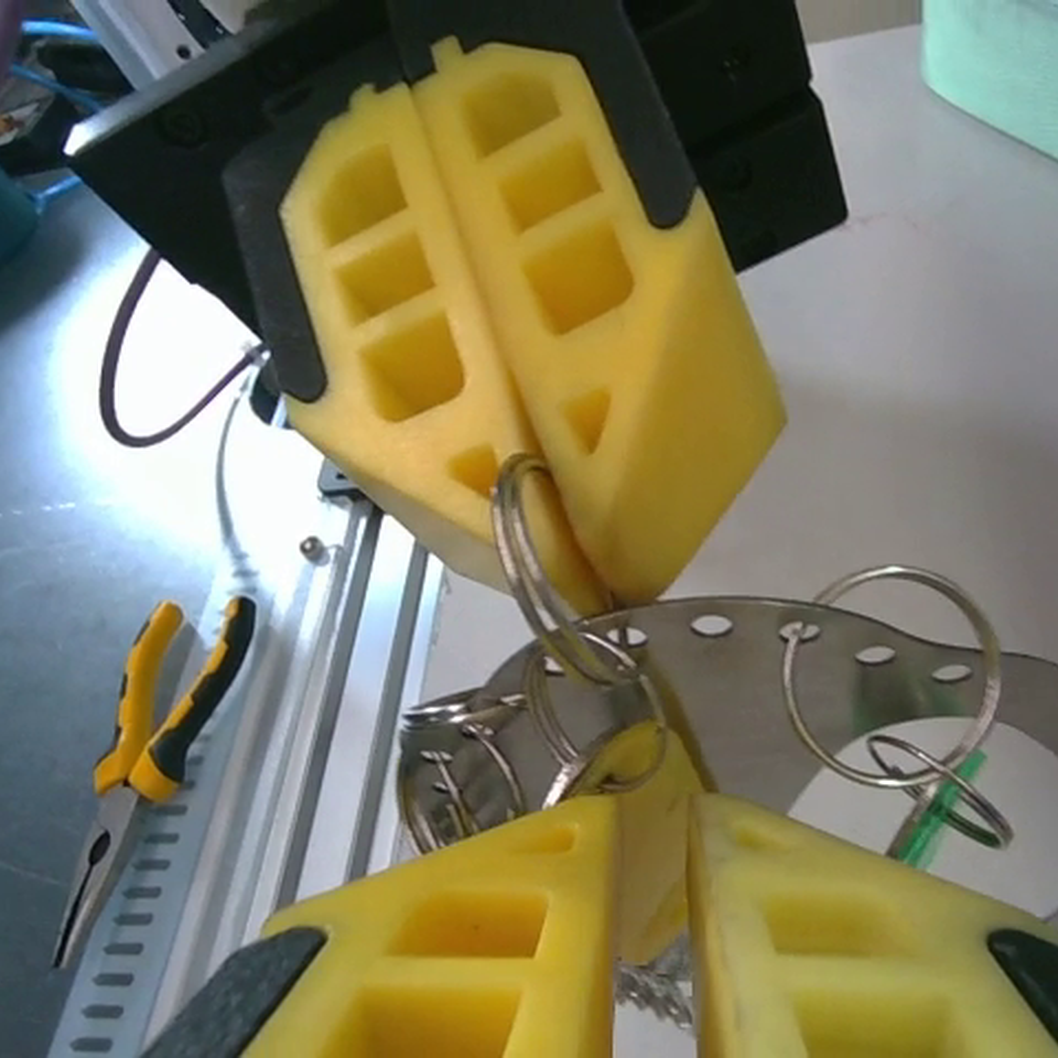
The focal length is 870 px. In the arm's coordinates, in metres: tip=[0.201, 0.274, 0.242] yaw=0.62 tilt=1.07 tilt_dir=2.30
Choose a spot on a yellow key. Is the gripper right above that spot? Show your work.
Yellow key: pixel (644, 754)
Spot straight below the gripper: (785, 1015)
Error right in the picture ≈ -0.001 m
Error up in the picture ≈ 0.008 m
Picture right, in the arm's axes = (cos(yaw), sin(yaw)) = (cos(0.62), sin(0.62)) = (0.814, 0.581)
Picture up, in the arm's axes = (-sin(yaw), cos(yaw)) = (-0.581, 0.814)
Move = error right × picture right + error up × picture up = -0.001 × (0.814, 0.581) + 0.008 × (-0.581, 0.814) = (-0.005, 0.006) m
Goal = tip + move = (0.201, 0.274) + (-0.005, 0.006) = (0.196, 0.280) m
Distance to move = √((-0.005)² + 0.006²) = 0.008 m
Lined up (within 0.02 m)? 0.008 < 0.02, so yes
